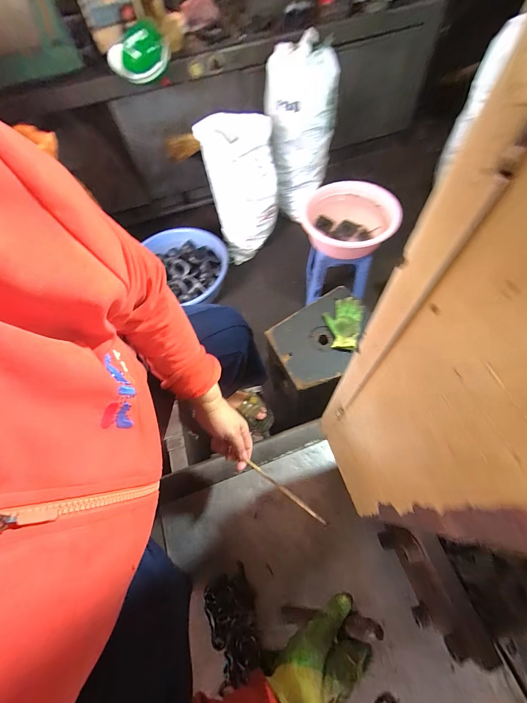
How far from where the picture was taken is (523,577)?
1.106 feet

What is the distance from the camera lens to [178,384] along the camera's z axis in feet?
1.423

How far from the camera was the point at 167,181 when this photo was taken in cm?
208.1

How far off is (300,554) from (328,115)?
2238 mm

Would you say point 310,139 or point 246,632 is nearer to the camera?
point 246,632

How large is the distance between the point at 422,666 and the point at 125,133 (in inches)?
101.29

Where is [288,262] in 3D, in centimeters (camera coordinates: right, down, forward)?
(17.2, -60.6, 198.2)

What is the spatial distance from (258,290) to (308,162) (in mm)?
913

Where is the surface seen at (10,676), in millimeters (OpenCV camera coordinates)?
(-108, 138, 124)

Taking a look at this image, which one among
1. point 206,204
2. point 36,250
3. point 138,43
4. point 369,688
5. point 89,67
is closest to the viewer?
point 36,250

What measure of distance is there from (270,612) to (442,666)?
27.6 centimetres

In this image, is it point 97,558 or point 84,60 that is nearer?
point 97,558

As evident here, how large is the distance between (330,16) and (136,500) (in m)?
2.938

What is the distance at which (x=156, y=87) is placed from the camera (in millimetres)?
1686

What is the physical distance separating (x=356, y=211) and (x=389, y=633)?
5.142ft

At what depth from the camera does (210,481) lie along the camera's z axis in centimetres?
58.3

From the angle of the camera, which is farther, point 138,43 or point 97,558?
point 138,43

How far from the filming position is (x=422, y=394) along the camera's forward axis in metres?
0.170

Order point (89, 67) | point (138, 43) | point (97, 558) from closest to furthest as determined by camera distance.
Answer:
1. point (97, 558)
2. point (138, 43)
3. point (89, 67)

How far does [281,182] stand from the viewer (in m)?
2.049

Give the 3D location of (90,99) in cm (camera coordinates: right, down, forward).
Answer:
(-100.0, -145.2, 168.0)

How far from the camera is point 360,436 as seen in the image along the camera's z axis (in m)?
0.303

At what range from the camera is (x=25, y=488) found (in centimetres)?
15.5
